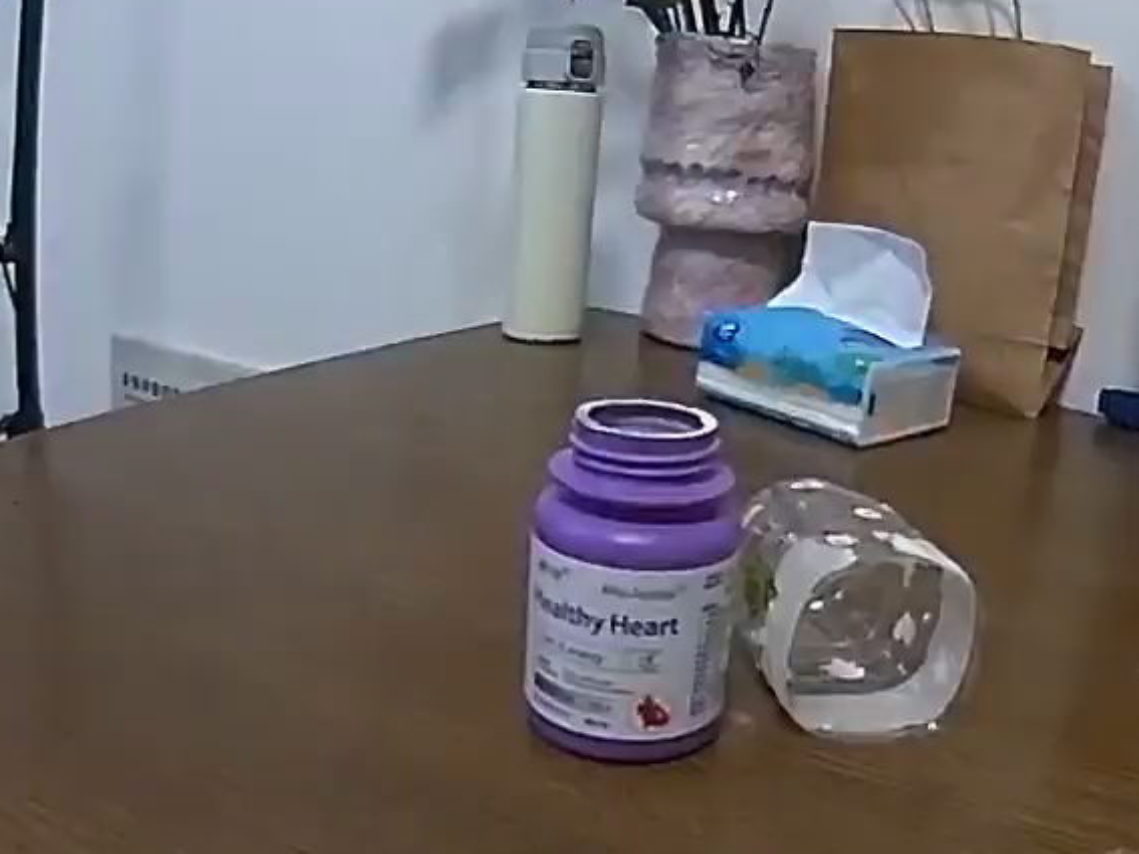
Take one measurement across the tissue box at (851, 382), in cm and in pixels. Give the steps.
Real span ≈ 16.1 cm
Edges: (700, 345), (952, 407)
Span in pixels = √((952 − 700)² + (407 − 345)²) = 260 px
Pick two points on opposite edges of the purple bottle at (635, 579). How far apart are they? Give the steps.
Real span ≈ 5.9 cm
Edges: (529, 573), (733, 586)
Span in pixels = √((733 − 529)² + (586 − 573)²) = 204 px
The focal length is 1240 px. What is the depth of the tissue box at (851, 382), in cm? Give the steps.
Distance = focal length × real span / span in pixels = 1240 × 16.1 / 260 = 76.8 cm
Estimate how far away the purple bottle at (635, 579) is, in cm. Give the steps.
Distance = focal length × real span / span in pixels = 1240 × 5.9 / 204 = 35.9 cm
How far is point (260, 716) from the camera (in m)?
0.367
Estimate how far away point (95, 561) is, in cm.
45.5
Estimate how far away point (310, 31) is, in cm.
117.1
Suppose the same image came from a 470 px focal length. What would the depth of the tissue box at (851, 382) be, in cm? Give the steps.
Distance = focal length × real span / span in pixels = 470 × 16.1 / 260 = 29.1 cm
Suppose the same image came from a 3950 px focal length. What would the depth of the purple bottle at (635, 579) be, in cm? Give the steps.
Distance = focal length × real span / span in pixels = 3950 × 5.9 / 204 = 114.2 cm
